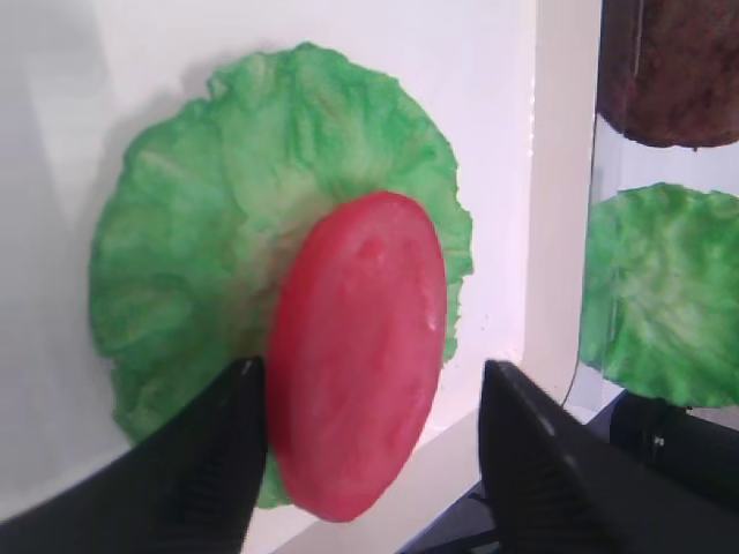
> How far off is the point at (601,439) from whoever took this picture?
3.4 in
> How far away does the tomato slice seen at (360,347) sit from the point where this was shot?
5.1 in
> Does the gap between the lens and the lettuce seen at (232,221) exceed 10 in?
no
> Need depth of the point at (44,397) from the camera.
4.9 in
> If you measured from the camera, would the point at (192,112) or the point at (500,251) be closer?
the point at (192,112)
